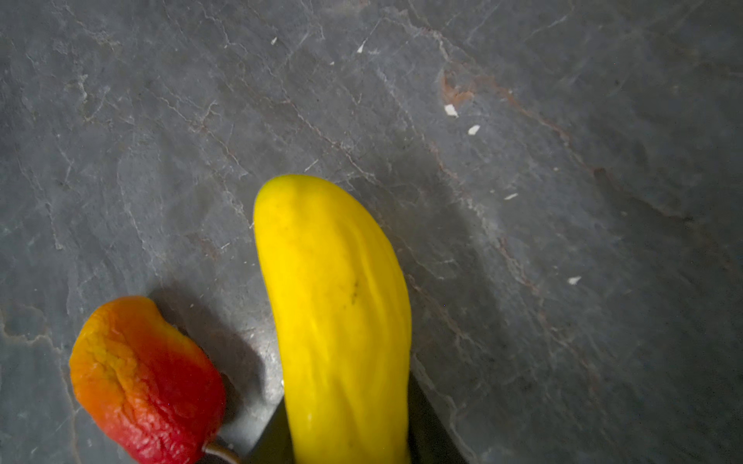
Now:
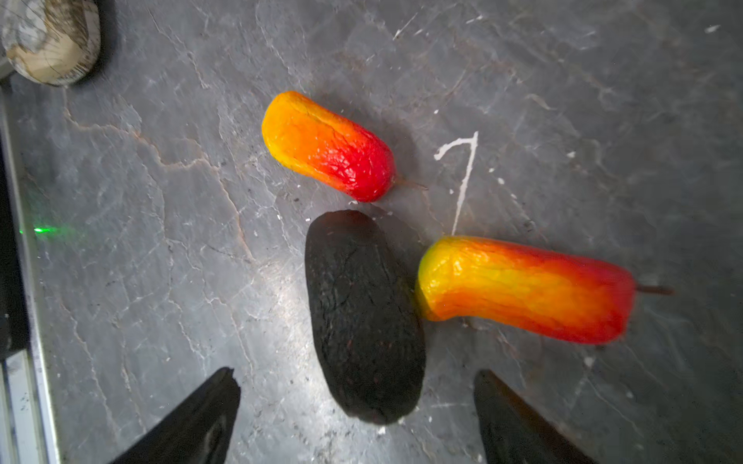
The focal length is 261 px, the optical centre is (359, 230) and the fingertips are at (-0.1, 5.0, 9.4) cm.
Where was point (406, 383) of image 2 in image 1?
out of view
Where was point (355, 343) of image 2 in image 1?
out of view
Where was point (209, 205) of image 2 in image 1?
[46, 397]
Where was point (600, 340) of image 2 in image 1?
out of view
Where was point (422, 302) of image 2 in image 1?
out of view
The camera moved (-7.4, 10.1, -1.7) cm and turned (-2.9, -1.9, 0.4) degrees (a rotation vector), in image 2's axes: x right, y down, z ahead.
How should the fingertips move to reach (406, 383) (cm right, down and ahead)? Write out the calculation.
In image 1: out of view, so can't triangulate
Depth ~ 10.6 cm
Right of the camera ~ 1.9 cm
Down from the camera ~ 5.8 cm
From the fingertips = (right, down, depth) - fingertips = (1.9, 5.8, 10.6) - (-0.1, 5.0, 9.4) = (2.0, 0.8, 1.2) cm
Between the fingers? maybe
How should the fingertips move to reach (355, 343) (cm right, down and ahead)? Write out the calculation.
In image 1: out of view, so can't triangulate
Depth ~ 10.6 cm
Right of the camera ~ -0.2 cm
Down from the camera ~ 4.3 cm
From the fingertips = (right, down, depth) - fingertips = (-0.2, 4.3, 10.6) - (-0.1, 5.0, 9.4) = (-0.1, -0.7, 1.2) cm
Between the fingers? maybe
